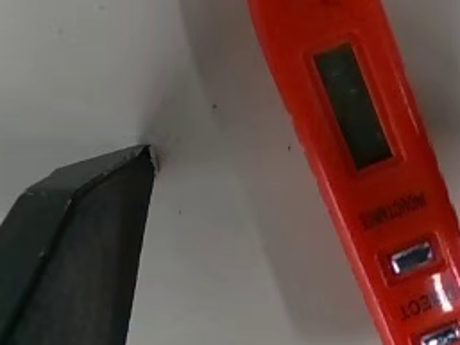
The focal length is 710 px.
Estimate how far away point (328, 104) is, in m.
0.092
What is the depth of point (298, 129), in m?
0.093
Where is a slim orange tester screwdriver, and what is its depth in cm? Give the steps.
Position in the image: (332, 54)
Edge pixels: (265, 57), (383, 11)
Apparent span = sqrt((383 - 265)**2 + (57 - 11)**2) = 127 px
Physical span ~ 1.6 cm
Depth = focal length * physical span / apparent span = 710 * 1.6 / 127 = 8.9 cm
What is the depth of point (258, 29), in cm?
9.0
